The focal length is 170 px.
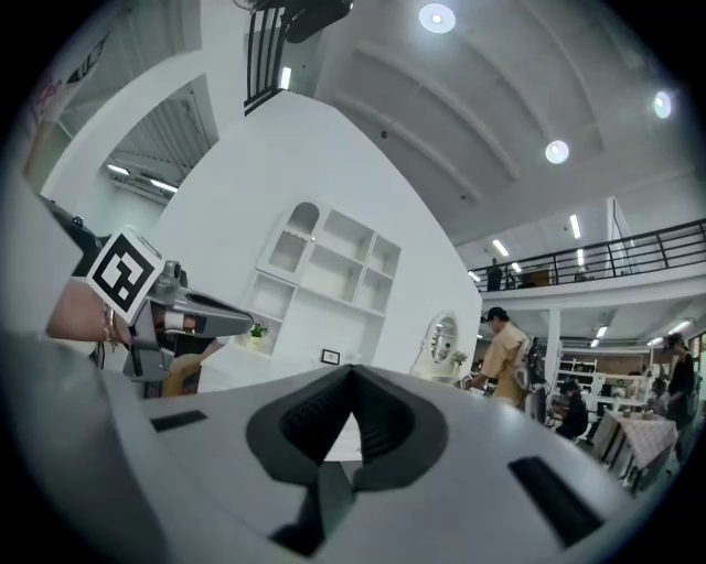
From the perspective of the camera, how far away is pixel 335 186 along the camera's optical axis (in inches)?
58.13

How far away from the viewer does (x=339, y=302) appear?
119.8 centimetres

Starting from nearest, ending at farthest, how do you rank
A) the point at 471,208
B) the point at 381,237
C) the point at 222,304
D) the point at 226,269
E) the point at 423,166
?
the point at 222,304
the point at 226,269
the point at 381,237
the point at 423,166
the point at 471,208

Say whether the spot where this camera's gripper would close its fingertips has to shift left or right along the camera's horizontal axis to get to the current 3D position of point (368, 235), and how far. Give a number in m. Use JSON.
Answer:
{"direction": "right", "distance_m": 0.120}

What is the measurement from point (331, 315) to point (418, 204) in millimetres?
1743

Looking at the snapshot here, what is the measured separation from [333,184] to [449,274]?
5.852 feet

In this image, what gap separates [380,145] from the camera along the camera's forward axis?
3888mm

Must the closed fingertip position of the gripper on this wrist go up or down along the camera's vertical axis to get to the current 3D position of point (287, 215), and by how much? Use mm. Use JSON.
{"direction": "up", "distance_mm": 520}

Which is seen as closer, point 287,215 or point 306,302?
point 287,215

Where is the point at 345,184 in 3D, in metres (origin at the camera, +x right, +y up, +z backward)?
(-0.101, 0.992, -1.525)

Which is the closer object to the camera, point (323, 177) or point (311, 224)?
point (311, 224)

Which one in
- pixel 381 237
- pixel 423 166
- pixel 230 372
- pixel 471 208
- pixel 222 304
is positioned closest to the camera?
pixel 222 304

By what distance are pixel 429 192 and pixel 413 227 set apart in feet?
12.931

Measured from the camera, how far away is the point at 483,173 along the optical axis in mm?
3875

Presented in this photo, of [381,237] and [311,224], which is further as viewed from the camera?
[381,237]

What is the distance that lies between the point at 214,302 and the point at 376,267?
1452 millimetres

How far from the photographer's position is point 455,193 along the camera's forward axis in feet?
15.473

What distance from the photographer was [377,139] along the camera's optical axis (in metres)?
3.809

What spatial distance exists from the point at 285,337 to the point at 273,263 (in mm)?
572

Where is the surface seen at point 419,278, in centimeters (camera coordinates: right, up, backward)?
(71.2, 5.3, -178.4)

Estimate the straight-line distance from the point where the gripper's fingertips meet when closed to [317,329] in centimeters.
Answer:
126.8

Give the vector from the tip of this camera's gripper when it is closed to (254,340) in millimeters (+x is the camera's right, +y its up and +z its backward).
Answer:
(-641, -318, -826)

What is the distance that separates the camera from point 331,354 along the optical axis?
1289 millimetres

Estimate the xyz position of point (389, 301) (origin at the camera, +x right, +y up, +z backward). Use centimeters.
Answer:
(27.0, -14.6, -129.7)

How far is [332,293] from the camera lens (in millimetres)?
1380

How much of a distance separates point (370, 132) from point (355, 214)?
413.0 centimetres

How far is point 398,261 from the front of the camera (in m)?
1.383
